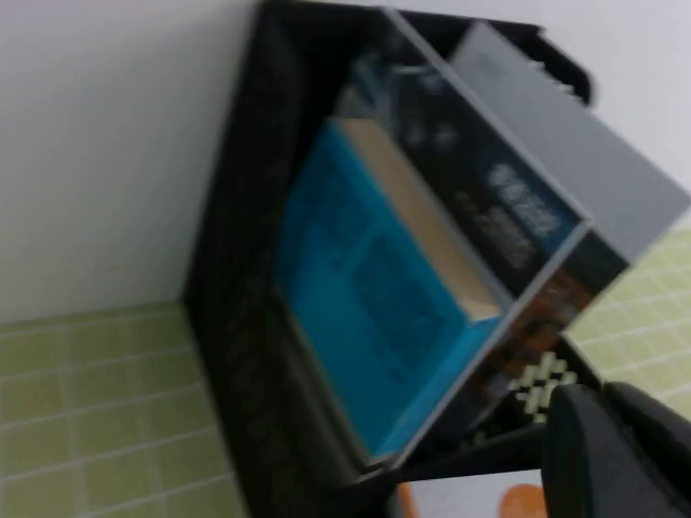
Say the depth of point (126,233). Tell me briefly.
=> The depth is 0.516 metres.
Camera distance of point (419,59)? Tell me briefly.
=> 0.404 metres.
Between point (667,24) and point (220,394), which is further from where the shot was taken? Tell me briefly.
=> Point (667,24), it's more distant.
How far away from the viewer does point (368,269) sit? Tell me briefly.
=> I'd say 0.392 metres.
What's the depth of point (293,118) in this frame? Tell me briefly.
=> Estimated at 0.394 metres.
